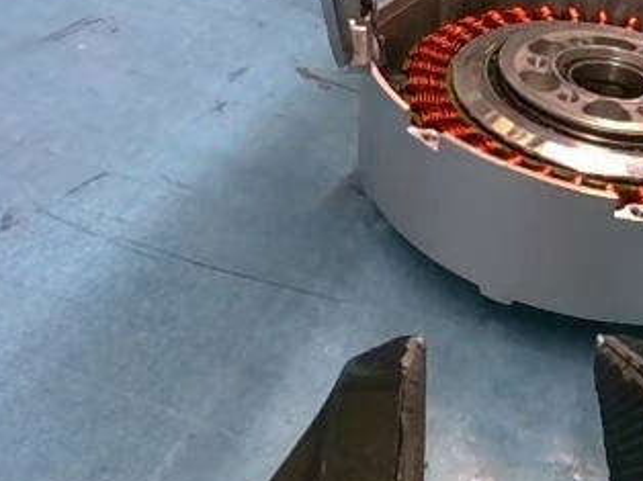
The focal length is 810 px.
Compute the depth of the spot at pixel x=3, y=269 in camera coordinates. I need it in inches. A rough figure will do. Number only. 6
Compute the depth of the spot at pixel x=193, y=250 in camera coordinates. I need it in inches. A rough figure will do. Number only. 6
Compute the depth of the spot at pixel x=510, y=97 in camera coordinates. I need it in inches. A rough figure will do. Number only. 6
Compute the depth of the spot at pixel x=566, y=80 in camera coordinates. I need it in inches. A rough figure will do. Number only. 6
Compute the depth of the spot at pixel x=277, y=342 in camera coordinates. I need it in inches. A rough figure will do. Number only. 5
Compute the depth of the spot at pixel x=441, y=37 in camera coordinates. I need it in inches. A rough figure will do. Number only. 6
